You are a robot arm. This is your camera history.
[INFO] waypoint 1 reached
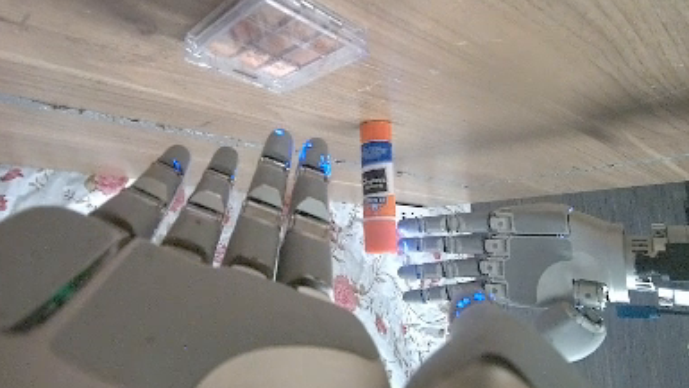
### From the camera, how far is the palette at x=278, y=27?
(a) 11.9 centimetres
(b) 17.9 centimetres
b

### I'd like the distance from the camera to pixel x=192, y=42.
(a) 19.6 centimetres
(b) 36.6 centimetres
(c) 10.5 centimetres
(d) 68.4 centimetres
a

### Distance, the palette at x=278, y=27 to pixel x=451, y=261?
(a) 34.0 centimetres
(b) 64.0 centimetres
a

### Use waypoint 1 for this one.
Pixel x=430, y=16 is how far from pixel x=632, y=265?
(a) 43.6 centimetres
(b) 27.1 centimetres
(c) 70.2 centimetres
b

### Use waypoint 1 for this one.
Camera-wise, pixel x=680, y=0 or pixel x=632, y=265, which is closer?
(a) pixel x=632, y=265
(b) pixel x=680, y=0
b

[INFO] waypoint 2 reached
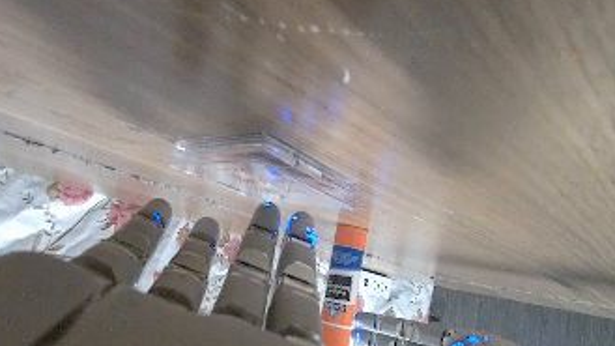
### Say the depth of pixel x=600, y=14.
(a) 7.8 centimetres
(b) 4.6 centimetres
a

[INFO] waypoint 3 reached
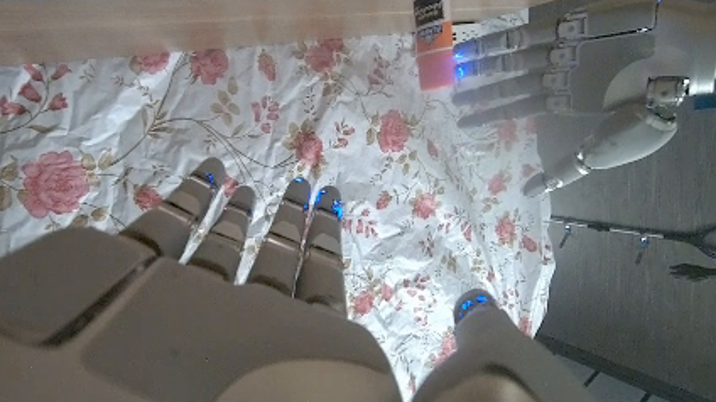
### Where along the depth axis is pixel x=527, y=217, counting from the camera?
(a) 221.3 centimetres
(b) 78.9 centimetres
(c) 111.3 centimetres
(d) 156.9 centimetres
c

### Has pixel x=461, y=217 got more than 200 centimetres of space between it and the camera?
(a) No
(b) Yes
a

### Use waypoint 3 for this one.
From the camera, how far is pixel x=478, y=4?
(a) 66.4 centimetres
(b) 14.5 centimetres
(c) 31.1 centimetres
a

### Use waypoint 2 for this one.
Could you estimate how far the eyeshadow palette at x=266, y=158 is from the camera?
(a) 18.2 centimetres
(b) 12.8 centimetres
a

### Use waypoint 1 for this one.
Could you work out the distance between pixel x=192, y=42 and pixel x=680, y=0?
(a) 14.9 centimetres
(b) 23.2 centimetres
b

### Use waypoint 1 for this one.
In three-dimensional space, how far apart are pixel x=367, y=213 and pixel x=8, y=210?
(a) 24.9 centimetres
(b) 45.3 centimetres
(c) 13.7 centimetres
b

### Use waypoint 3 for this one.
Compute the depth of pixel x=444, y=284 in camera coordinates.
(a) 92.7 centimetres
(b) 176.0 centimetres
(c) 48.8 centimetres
a

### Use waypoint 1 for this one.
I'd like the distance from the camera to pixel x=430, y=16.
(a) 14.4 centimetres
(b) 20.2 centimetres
b

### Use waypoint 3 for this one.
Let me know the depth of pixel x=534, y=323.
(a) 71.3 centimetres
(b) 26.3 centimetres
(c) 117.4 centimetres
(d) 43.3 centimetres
c

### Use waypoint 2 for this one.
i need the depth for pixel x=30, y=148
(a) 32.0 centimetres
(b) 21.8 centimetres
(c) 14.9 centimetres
a

